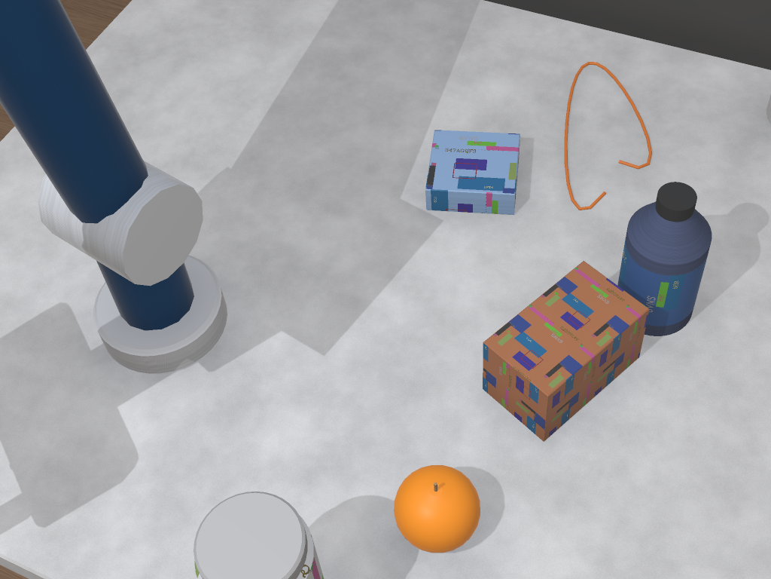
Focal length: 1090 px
I want to know how far the box at column 473, row 172 is from the camera. Measure in inches.
Answer:
40.2 in
In this image, which is closer: the spot at pixel column 497, row 490 or the spot at pixel column 29, row 207?
Answer:
The spot at pixel column 497, row 490
From this vantage point, how far off is the bottle at column 666, row 258, in inches?
Answer:
33.5 in
Quick sanity check: the spot at pixel column 547, row 396 more than 40 in out from the camera? Reply YES or NO.
Answer:
NO
Compute the depth difference, the spot at pixel column 26, row 194 minus the spot at pixel column 594, row 323. Measure in inches.
Answer:
8.9 in
Give me the range from the camera to the spot at pixel column 542, row 366. Measure in inches.
Answer:
32.9 in
i need the depth for the spot at pixel column 401, row 144
Measure in inches.
Answer:
42.9 in
